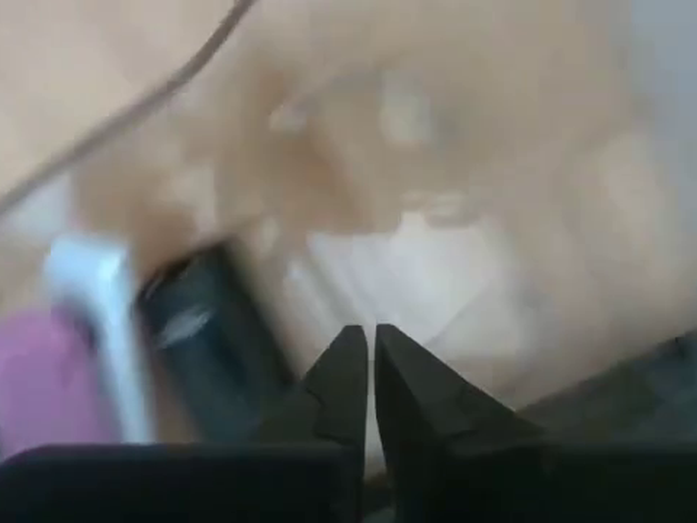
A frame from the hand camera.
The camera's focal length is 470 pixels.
- What's the depth to point column 251, row 121?
(A) 12.7 inches
(B) 6.5 inches
- (B)
- Depth order question: does point column 548, row 103 come after point column 439, row 310 going away from the camera?
(A) No
(B) Yes
- (A)
- Looking at this photo, what's the depth of point column 325, row 124?
(A) 35.8 inches
(B) 11.5 inches
(C) 20.3 inches
(D) 6.5 inches
- (D)
- Work out how far point column 325, row 124 is from point column 548, row 103.
(A) 1.9 inches
(B) 3.0 inches
(C) 0.8 inches
(D) 1.2 inches
- (B)
- I need the actual distance from point column 439, row 310 to point column 7, row 98, not the on-screen one.
(A) 7.0 inches
(B) 14.6 inches
- (A)
- Point column 604, row 400 is how far from point column 251, row 121?
(A) 3.6 inches
(B) 1.9 inches
(C) 7.1 inches
(D) 14.0 inches
- (C)
- Could you estimate how far point column 7, row 98 is from the camera?
(A) 49.1 inches
(B) 6.4 inches
(C) 24.8 inches
(D) 12.6 inches
- (B)
